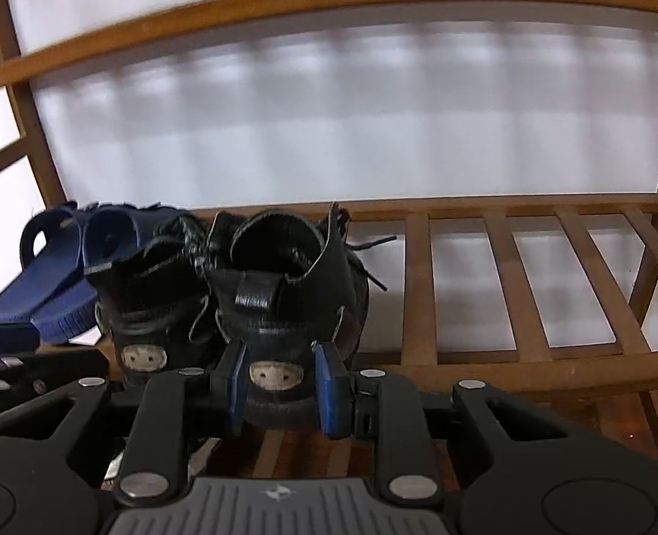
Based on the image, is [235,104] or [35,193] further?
[35,193]

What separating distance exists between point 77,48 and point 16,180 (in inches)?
16.79

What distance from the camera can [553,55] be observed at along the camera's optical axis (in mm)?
341

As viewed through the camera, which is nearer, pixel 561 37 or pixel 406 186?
pixel 561 37

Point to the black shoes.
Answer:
[275, 297]

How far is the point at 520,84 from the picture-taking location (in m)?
0.36

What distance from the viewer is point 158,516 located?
53 mm

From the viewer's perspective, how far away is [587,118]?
366mm

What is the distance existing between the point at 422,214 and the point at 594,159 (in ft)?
0.60

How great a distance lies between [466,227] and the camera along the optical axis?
43.9 cm

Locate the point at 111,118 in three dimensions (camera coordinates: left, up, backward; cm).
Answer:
(22.6, 15.7, -43.1)

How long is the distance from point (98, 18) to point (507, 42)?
0.39 metres

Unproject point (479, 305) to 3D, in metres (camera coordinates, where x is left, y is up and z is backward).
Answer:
(-0.165, -0.042, -0.489)

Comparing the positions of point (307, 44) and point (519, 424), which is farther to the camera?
point (307, 44)

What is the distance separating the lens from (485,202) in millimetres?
410

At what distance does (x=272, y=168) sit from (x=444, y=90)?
18.0 centimetres

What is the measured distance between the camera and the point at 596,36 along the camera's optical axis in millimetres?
323

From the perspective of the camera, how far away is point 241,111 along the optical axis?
41.2 centimetres
